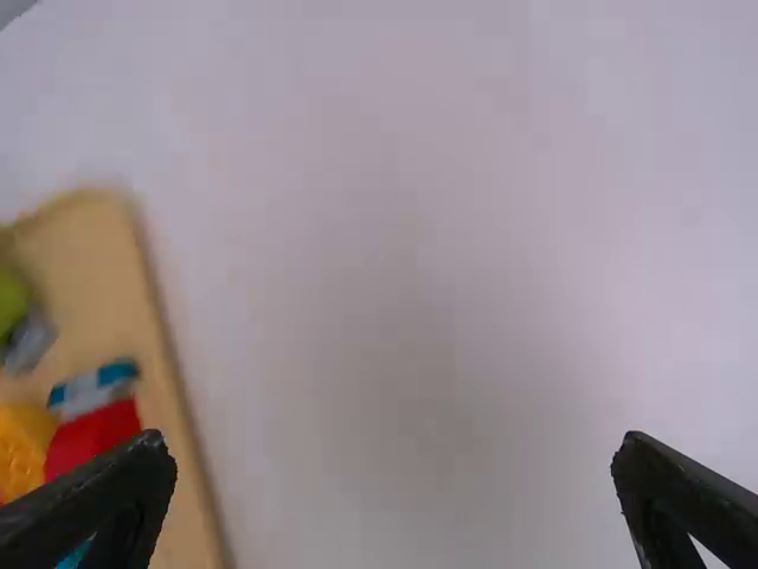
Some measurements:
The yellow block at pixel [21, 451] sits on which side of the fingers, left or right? left
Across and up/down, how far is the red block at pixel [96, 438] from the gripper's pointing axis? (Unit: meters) left by 0.134, down by 0.081
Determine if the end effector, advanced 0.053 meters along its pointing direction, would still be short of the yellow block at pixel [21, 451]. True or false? True
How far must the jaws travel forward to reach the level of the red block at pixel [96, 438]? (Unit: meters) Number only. 0.088
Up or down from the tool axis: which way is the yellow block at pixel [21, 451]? down
